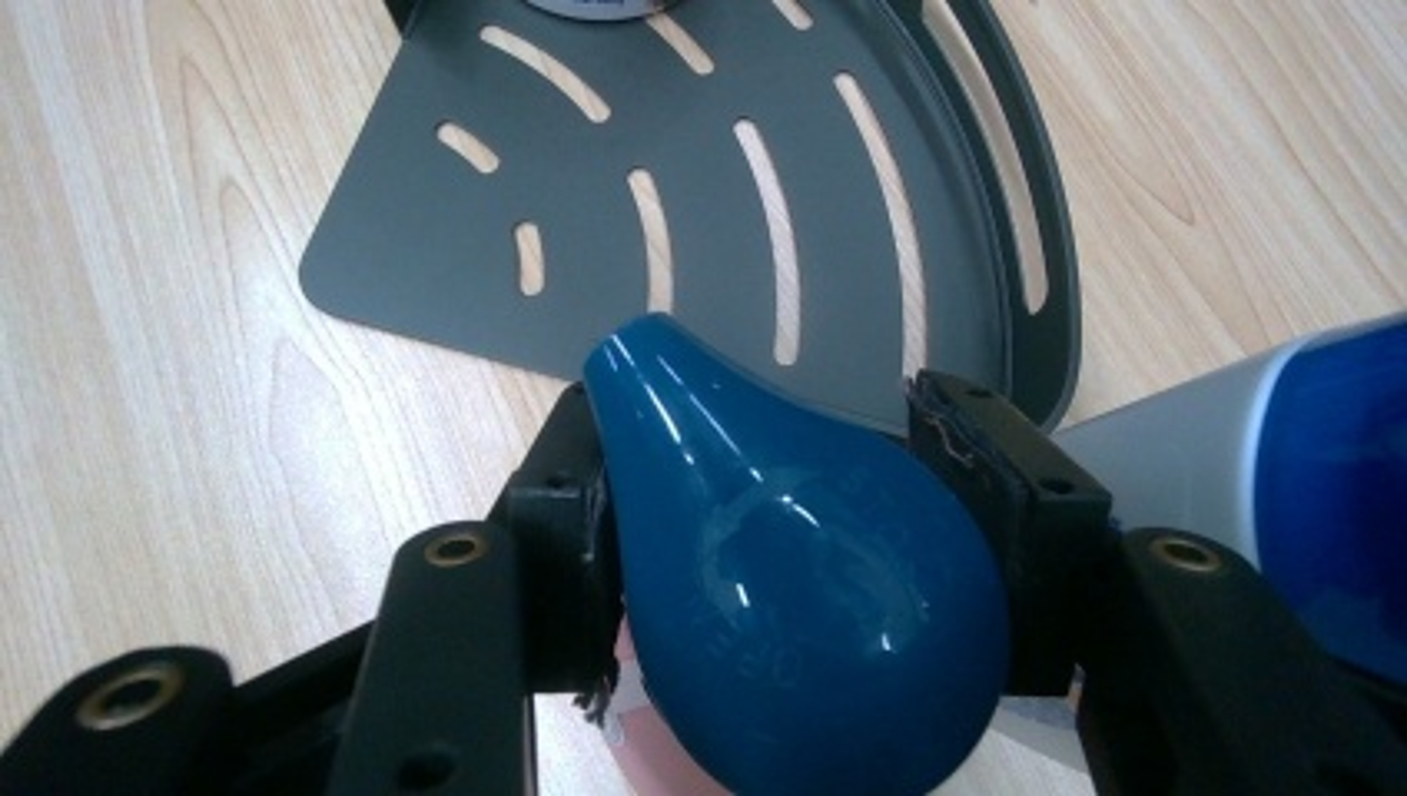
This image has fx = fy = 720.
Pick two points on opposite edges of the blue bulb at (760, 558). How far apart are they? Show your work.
True size ≈ 3.8 cm
Opposite edges: (626, 583), (972, 519)
Apparent size = √((972 - 626)² + (583 - 519)²) = 352 px
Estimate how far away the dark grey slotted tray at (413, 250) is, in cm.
21.7
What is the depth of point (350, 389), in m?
0.216
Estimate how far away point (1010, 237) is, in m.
0.228
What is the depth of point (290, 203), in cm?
23.0
